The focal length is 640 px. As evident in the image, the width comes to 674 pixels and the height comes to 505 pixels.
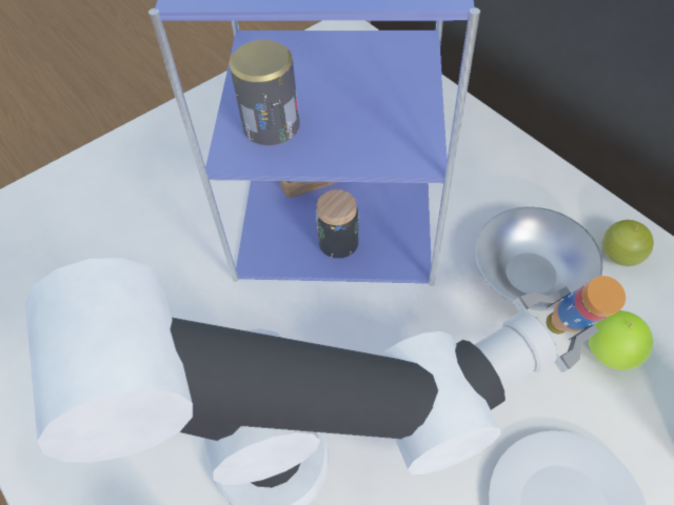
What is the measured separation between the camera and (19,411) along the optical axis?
0.876 metres

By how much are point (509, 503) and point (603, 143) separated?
0.649 metres

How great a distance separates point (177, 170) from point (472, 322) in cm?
56.5

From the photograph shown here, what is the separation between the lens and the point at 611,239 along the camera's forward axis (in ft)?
3.098

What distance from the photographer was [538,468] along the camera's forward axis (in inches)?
31.61

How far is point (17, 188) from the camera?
3.642 ft

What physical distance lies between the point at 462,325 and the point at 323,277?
217mm

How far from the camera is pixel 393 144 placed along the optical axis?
31.88 inches

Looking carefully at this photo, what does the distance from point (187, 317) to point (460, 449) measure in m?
0.451

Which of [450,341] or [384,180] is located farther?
[384,180]

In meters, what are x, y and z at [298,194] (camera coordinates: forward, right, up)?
(1.062, -0.063, 0.096)

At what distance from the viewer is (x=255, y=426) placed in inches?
22.75

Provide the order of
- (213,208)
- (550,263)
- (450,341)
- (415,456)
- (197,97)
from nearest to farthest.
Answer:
(415,456), (450,341), (213,208), (550,263), (197,97)

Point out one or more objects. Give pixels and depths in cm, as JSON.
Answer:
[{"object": "bottle", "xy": [587, 305], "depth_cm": 72.0}, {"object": "jar", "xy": [337, 223], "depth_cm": 91.6}, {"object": "can", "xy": [265, 92], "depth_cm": 74.1}, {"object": "bowl", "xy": [536, 254], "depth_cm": 98.9}]

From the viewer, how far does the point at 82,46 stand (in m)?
2.311

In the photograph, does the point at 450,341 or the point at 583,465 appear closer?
the point at 450,341

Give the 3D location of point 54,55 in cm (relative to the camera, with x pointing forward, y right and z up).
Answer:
(229.0, -100.5, 70.2)

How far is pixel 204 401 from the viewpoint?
1.701 ft
